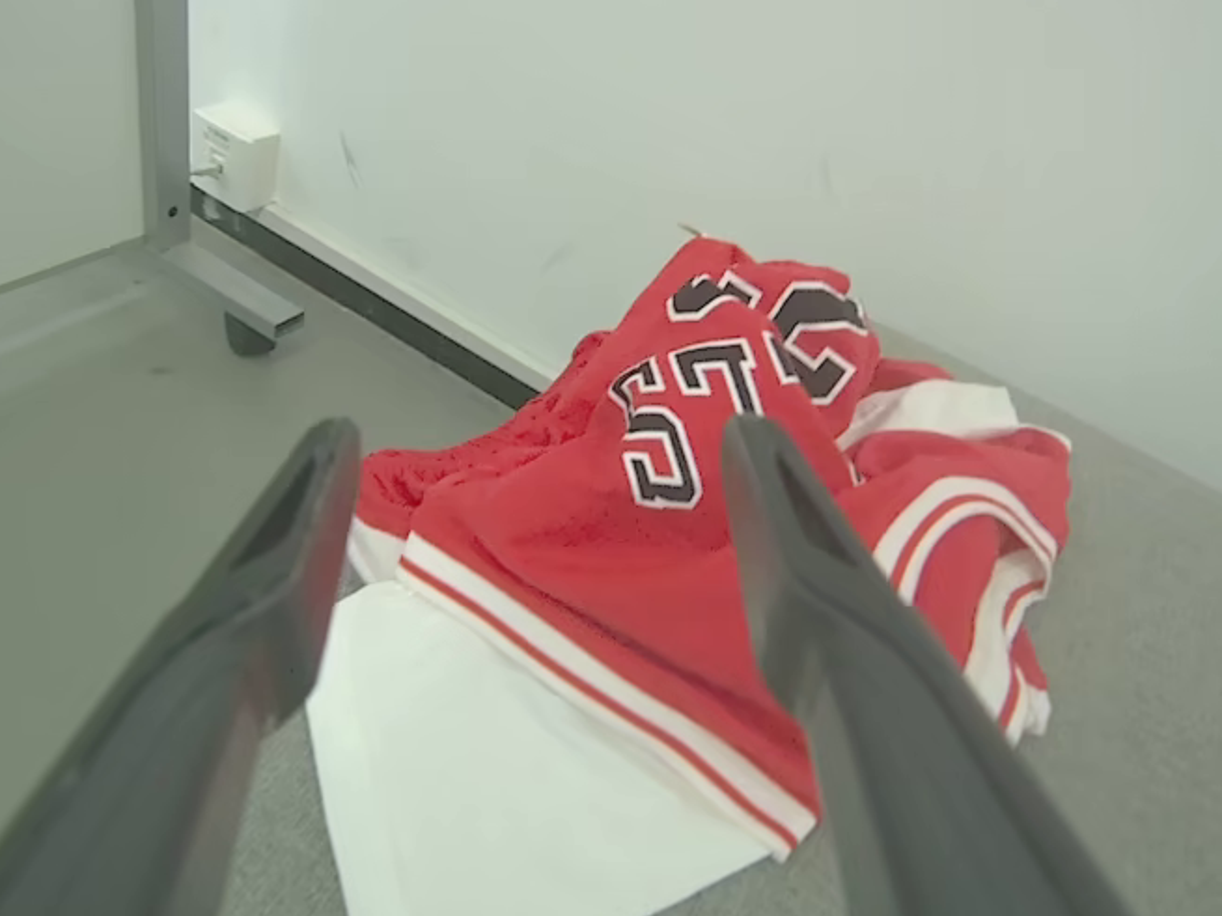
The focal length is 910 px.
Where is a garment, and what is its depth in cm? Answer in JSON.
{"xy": [540, 534], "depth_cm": 30.9}
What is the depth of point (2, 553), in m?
0.752
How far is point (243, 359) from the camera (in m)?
1.038
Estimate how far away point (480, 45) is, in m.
0.815
